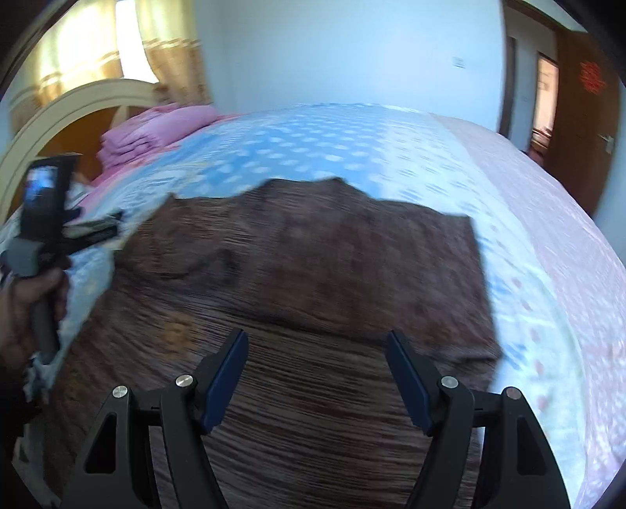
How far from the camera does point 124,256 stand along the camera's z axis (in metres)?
0.26

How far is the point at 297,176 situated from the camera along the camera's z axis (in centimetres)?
36.3

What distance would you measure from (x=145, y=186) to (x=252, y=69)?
2036 millimetres

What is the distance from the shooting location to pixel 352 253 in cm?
21.6

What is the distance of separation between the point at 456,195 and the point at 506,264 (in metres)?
0.14

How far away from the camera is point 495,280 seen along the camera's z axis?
18.7cm

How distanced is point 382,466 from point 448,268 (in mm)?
169

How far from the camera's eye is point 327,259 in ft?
0.70

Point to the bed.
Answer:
(528, 219)

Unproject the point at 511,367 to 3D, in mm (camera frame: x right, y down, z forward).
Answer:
(150, 74, 126)

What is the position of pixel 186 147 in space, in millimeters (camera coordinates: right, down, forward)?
(-431, -406, 641)

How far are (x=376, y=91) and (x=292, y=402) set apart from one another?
86.33 inches

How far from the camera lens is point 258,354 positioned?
0.16 m

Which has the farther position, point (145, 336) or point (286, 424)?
point (145, 336)

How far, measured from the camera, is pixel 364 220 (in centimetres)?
24.7

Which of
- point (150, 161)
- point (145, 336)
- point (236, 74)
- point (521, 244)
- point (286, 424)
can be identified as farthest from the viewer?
point (236, 74)

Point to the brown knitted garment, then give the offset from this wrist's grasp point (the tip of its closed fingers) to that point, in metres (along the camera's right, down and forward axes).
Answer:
(313, 254), offset (-0.003, -0.050, 0.090)

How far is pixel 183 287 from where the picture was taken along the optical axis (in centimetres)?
20.8

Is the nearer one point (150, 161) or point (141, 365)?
point (141, 365)
